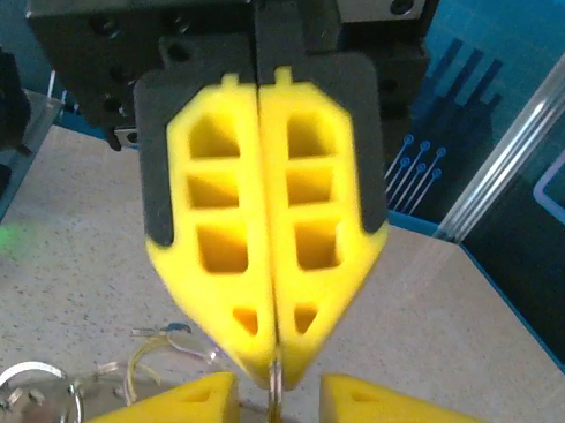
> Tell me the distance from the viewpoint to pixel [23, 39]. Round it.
23in
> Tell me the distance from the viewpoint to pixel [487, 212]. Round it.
34in
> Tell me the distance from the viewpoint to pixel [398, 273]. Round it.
26in
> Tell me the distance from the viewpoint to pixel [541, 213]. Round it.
30in
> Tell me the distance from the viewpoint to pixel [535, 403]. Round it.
21in
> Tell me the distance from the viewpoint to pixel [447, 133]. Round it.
32in
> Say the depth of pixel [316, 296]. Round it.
4in
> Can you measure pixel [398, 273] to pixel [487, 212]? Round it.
13in
